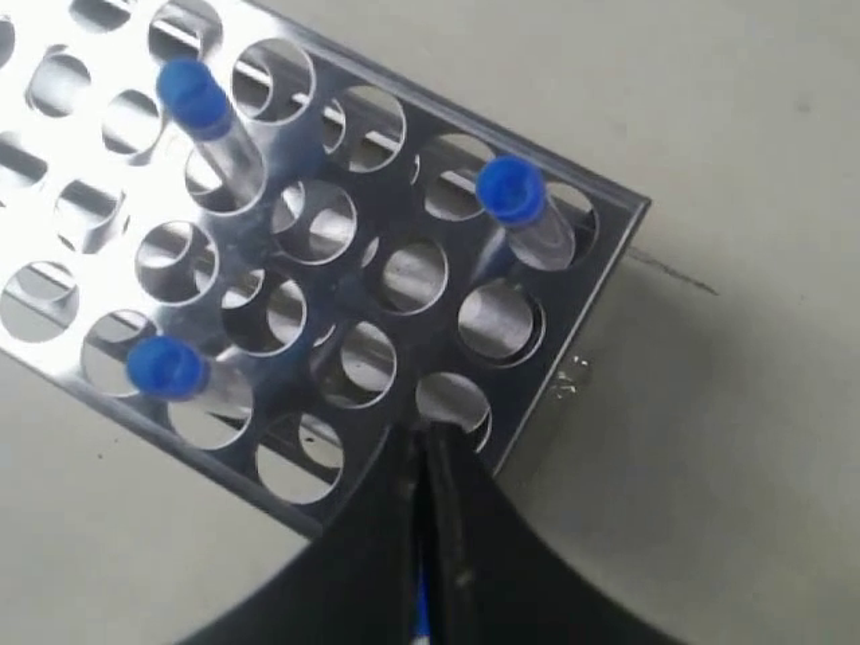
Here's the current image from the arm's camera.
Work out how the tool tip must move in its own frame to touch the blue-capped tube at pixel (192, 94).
left 4.7 cm / up 6.3 cm / forward 4.0 cm
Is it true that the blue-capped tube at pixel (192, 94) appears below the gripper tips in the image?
no
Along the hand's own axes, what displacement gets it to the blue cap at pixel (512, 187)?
right 1.7 cm / up 4.7 cm / forward 2.3 cm
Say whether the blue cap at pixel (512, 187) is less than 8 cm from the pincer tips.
yes
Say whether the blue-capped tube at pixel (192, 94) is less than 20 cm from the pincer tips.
yes
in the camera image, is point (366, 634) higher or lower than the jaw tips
lower
